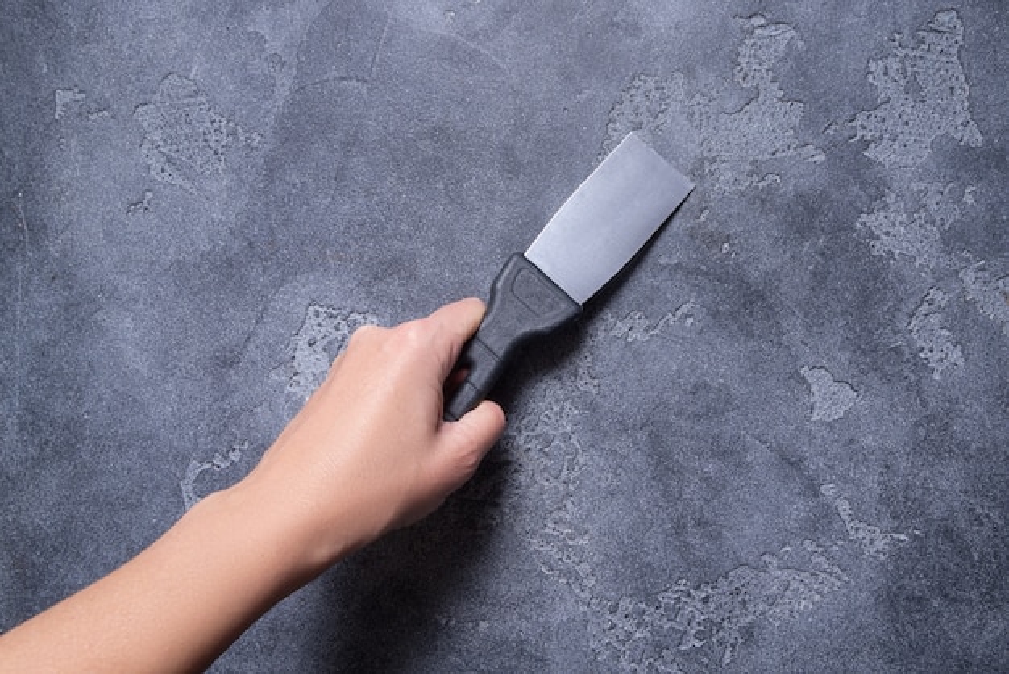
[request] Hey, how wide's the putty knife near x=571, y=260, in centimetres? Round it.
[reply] 4 centimetres
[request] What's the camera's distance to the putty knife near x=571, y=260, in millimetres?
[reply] 694 millimetres
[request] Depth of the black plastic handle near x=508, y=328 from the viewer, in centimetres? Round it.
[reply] 67 centimetres
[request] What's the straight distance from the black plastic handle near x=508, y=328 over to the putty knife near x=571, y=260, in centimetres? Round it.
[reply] 5 centimetres
